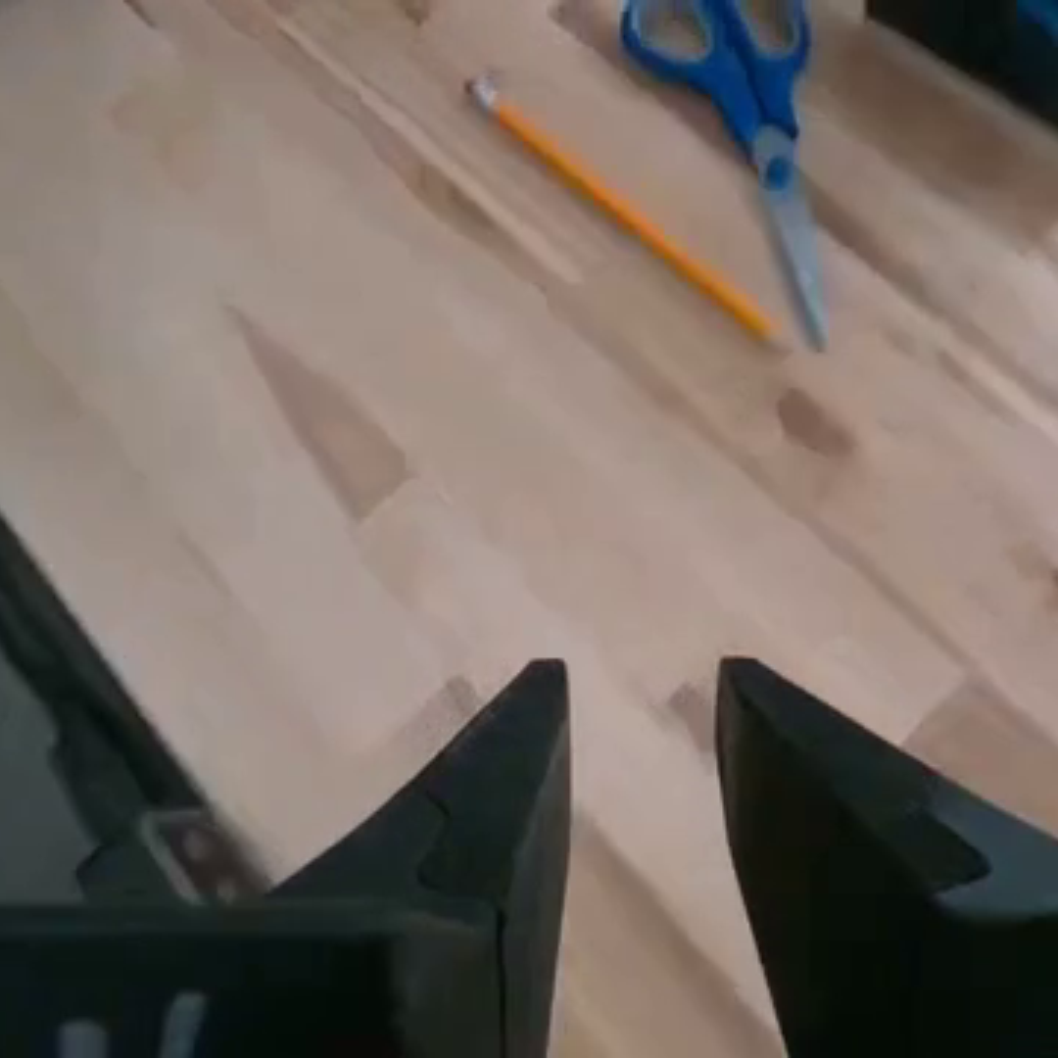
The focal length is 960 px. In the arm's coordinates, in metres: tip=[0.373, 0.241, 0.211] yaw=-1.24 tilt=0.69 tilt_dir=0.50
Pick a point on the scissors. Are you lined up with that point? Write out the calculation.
Scissors: pixel (745, 72)
Going straight down, the gripper lands at: (690, 797)
Offset right in the picture ≈ 0.033 m
Offset up in the picture ≈ 0.290 m
Picture right, in the arm's axes = (cos(yaw), sin(yaw)) = (cos(-1.24), sin(-1.24)) = (0.325, -0.946)
Picture up, in the arm's axes = (-sin(yaw), cos(yaw)) = (0.946, 0.325)
Move = offset right × picture right + offset up × picture up = 0.033 × (0.325, -0.946) + 0.290 × (0.946, 0.325) = (0.285, 0.063) m
Target = tip + move = (0.373, 0.241) + (0.285, 0.063) = (0.658, 0.304) m
Distance to move = √(0.285² + 0.063²) = 0.292 m
Lined up (within 0.02 m)? 0.292 ≥ 0.02, so no
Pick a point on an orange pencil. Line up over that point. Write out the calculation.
Orange pencil: pixel (551, 151)
Going straight down, the gripper lands at: (690, 797)
Offset right in the picture ≈ -0.049 m
Offset up in the picture ≈ 0.262 m
Picture right, in the arm's axes = (cos(yaw), sin(yaw)) = (cos(-1.24), sin(-1.24)) = (0.325, -0.946)
Picture up, in the arm's axes = (-sin(yaw), cos(yaw)) = (0.946, 0.325)
Move = offset right × picture right + offset up × picture up = -0.049 × (0.325, -0.946) + 0.262 × (0.946, 0.325) = (0.232, 0.132) m
Target = tip + move = (0.373, 0.241) + (0.232, 0.132) = (0.605, 0.373) m
Distance to move = √(0.232² + 0.132²) = 0.267 m
Lined up before moving (within 0.02 m)? 0.267 ≥ 0.02, so no
